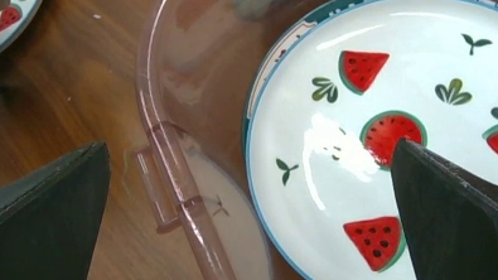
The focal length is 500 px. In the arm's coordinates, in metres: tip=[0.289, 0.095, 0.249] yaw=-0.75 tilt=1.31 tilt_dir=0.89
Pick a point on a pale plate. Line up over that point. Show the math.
Pale plate: pixel (314, 178)
Spot straight below the gripper: (319, 234)
Error right in the image: about -0.002 m
Error up in the image: about 0.035 m
Image right, in the arm's axes = (cos(yaw), sin(yaw)) = (cos(-0.75), sin(-0.75)) = (0.732, -0.682)
Image up, in the arm's axes = (-sin(yaw), cos(yaw)) = (0.682, 0.732)
Move = error right * image right + error up * image up = -0.002 * (0.732, -0.682) + 0.035 * (0.682, 0.732) = (0.022, 0.027) m
Goal = tip + move = (0.289, 0.095) + (0.022, 0.027) = (0.311, 0.122) m
Distance to move = sqrt(0.022^2 + 0.027^2) = 0.035 m
Already lined up (within 0.02 m)? 0.035 >= 0.02, so no
